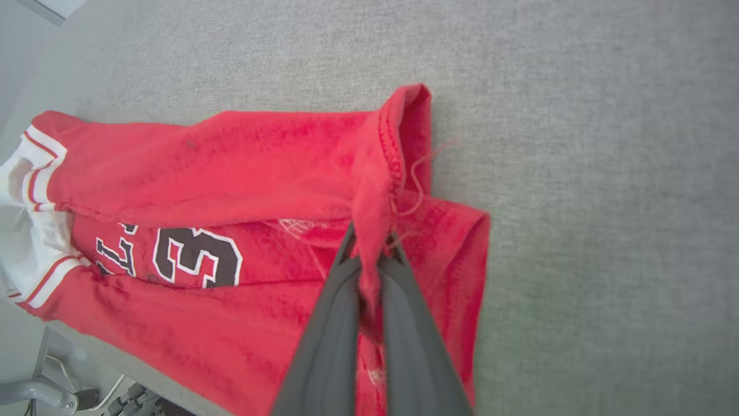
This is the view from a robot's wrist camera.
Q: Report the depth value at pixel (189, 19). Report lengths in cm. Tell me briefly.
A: Pixel (189, 19) is at a depth of 25.6 cm.
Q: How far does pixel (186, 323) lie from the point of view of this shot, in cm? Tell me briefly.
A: Seen from the camera, pixel (186, 323) lies at a depth of 17.9 cm.
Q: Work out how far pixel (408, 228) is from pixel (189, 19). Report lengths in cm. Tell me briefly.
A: The direct distance between pixel (408, 228) and pixel (189, 19) works out to 28.9 cm.
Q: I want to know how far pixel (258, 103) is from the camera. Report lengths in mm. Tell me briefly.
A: Looking through the camera, pixel (258, 103) is about 192 mm away.
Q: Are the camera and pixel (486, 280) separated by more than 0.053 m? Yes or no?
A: Yes
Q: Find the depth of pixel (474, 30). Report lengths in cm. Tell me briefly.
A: Pixel (474, 30) has a depth from the camera of 15.2 cm.
